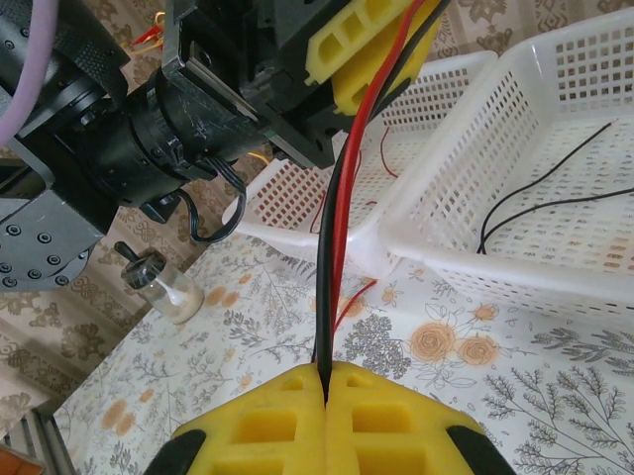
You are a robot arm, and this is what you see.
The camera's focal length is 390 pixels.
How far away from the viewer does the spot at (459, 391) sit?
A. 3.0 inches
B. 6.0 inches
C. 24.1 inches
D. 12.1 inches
D.
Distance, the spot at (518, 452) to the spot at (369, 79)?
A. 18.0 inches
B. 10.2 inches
B.
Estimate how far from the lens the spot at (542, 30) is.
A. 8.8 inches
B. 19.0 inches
B.
